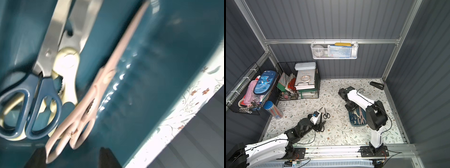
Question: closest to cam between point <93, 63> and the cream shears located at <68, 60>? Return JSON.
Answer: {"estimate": "cream shears located at <68, 60>"}

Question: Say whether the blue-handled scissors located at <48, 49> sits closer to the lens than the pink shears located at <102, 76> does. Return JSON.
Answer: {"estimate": true}

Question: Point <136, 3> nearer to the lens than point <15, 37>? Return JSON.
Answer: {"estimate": false}

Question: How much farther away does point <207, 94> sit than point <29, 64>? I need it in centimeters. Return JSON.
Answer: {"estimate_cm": 24.1}

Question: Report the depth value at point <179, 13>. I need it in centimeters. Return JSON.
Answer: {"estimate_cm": 15.7}

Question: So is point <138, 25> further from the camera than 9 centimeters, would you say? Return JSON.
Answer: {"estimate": true}

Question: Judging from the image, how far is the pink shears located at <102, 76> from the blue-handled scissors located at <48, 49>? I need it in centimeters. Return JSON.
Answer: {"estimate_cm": 6.7}

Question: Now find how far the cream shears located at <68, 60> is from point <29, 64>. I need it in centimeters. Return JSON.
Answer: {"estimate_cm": 3.7}

